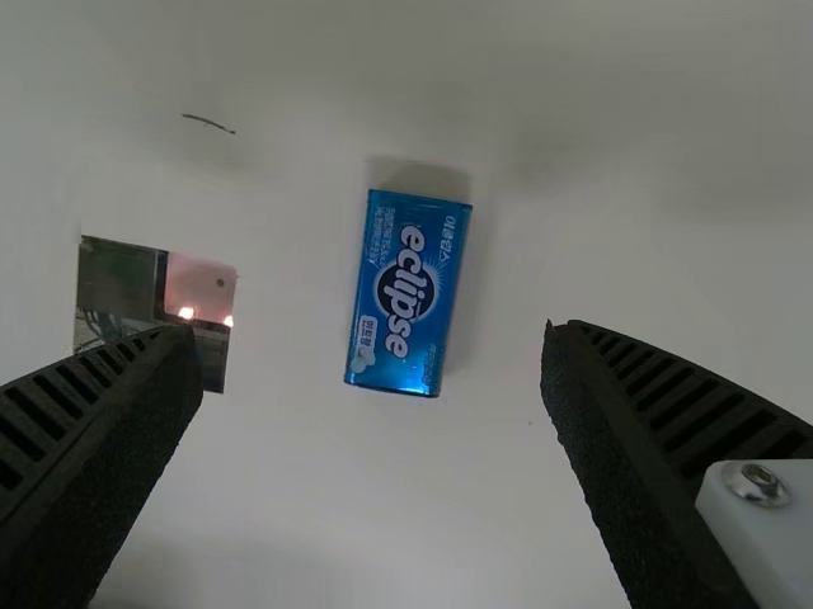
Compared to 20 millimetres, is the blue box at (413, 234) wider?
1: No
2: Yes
2

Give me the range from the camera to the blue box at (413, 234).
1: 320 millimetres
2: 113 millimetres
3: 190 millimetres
3

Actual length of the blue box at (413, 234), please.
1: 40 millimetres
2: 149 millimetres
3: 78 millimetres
3

